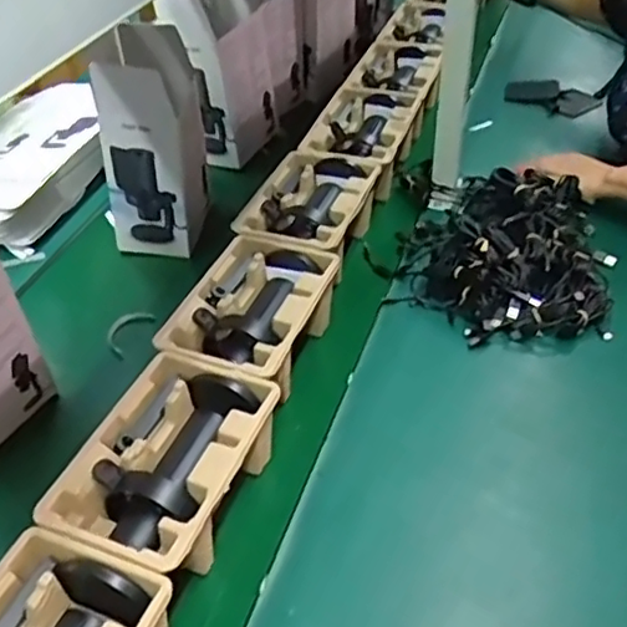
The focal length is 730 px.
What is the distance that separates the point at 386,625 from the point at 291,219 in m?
0.535

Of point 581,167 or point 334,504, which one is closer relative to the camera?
point 334,504

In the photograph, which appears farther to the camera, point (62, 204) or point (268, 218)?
point (62, 204)

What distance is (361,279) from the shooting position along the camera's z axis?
3.457 feet

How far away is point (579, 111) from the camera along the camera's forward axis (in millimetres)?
1409

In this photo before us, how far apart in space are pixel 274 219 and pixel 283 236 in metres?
0.071

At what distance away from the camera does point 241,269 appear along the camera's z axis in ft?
3.034

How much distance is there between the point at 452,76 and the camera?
3.541 feet

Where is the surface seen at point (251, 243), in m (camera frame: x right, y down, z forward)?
(-0.081, -0.092, 0.948)

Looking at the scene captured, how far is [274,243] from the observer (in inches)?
37.07

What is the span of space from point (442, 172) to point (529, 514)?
1.995 feet

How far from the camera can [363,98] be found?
127.5 cm

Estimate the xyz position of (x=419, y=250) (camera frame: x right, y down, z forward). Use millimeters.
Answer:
(155, -92, 1066)

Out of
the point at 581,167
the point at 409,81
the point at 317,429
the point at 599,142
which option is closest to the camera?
the point at 317,429

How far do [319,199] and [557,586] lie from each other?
0.640m

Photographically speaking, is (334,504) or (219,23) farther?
(219,23)

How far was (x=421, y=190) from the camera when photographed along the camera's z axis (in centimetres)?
117.3

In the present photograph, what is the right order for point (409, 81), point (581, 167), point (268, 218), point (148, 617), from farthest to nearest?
point (409, 81), point (581, 167), point (268, 218), point (148, 617)

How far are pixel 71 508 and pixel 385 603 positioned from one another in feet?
0.995

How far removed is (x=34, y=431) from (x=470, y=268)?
602 millimetres

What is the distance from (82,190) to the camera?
3.888 ft

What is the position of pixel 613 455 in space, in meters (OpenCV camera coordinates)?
(0.337, 0.160, 0.836)

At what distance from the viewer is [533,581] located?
0.700 m
